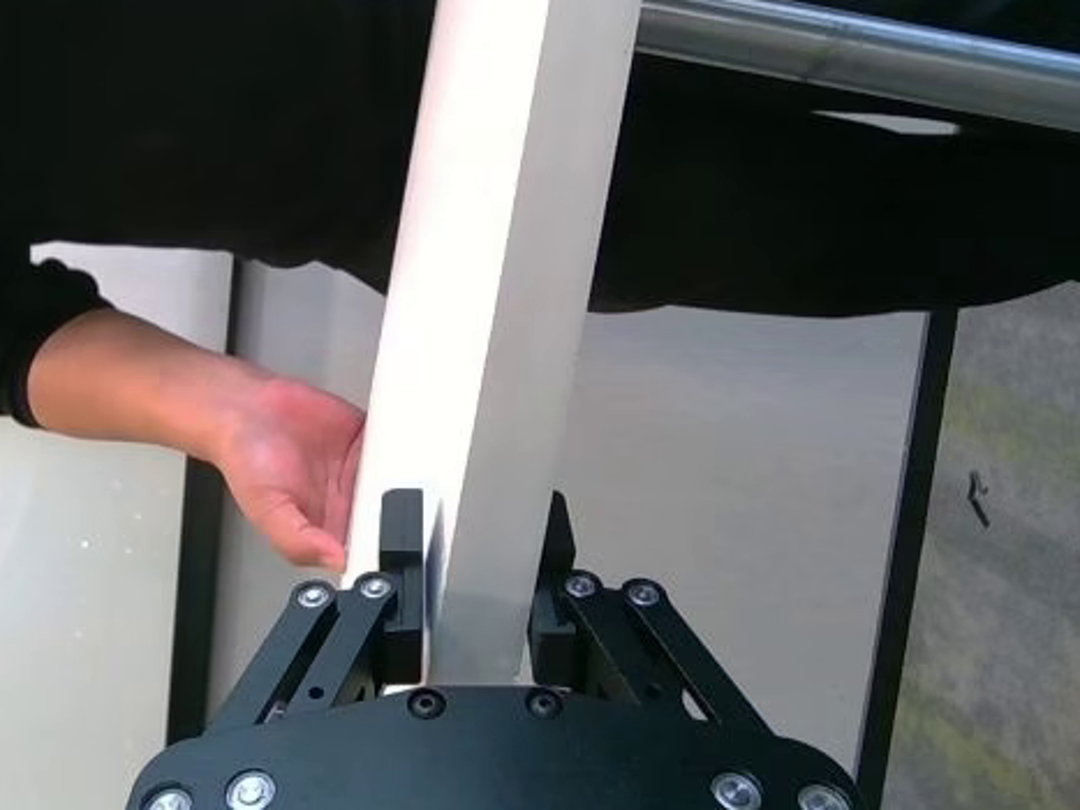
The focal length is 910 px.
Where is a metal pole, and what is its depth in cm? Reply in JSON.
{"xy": [692, 21], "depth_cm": 32.7}
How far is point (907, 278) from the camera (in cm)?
71.4
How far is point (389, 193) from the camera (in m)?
0.658
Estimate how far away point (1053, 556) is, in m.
1.056
